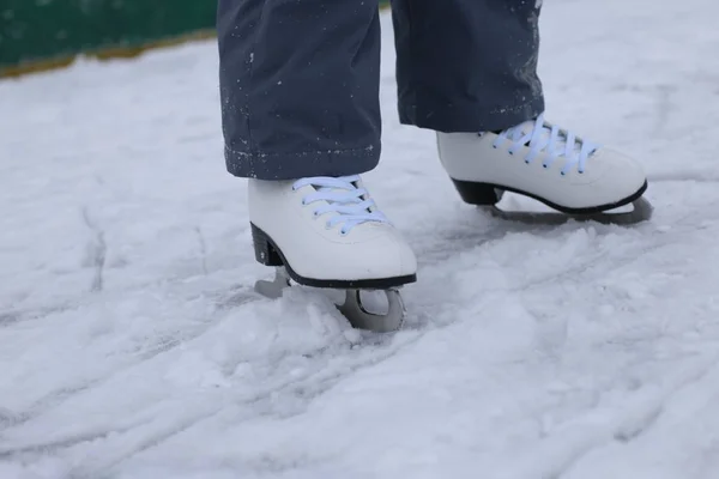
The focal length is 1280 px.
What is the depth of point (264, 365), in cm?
130.6
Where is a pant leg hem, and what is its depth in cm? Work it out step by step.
Pixel: (301, 163)
Opposite edges: (227, 165), (379, 159)
Size in pixels = √((379 - 227)² + (165 - 159)²) = 152 px
Real size ≈ 16.4 cm
Depth = focal length × real size / size in pixels = 1280 × 16.4 / 152 = 138.1 cm
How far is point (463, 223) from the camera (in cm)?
166.7
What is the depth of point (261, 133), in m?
1.370
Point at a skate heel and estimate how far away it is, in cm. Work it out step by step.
Pixel: (477, 193)
Opposite edges: (454, 187), (501, 198)
Size in pixels = √((501 - 454)² + (198 - 187)²) = 48 px
Real size ≈ 6.1 cm
Depth = focal length × real size / size in pixels = 1280 × 6.1 / 48 = 162.7 cm
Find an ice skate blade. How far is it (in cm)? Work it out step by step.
Pixel: (562, 218)
Opposite edges: (482, 210), (652, 213)
Size in pixels = √((652 - 482)² + (213 - 210)²) = 170 px
Real size ≈ 21.1 cm
Depth = focal length × real size / size in pixels = 1280 × 21.1 / 170 = 158.9 cm
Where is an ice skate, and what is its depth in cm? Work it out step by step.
Pixel: (545, 174)
Opposite edges: (440, 152), (648, 202)
Size in pixels = √((648 - 440)² + (202 - 152)²) = 214 px
Real size ≈ 26.5 cm
Depth = focal length × real size / size in pixels = 1280 × 26.5 / 214 = 158.5 cm
